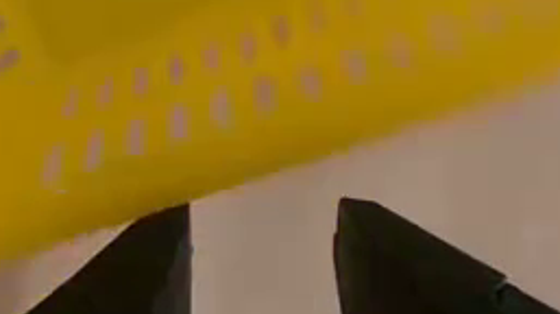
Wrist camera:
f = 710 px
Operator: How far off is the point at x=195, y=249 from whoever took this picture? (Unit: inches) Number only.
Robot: 6.4
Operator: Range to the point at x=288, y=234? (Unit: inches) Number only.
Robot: 6.4
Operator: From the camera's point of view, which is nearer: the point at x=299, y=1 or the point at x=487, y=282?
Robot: point at x=487, y=282
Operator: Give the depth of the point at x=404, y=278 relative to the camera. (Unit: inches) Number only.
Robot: 3.2
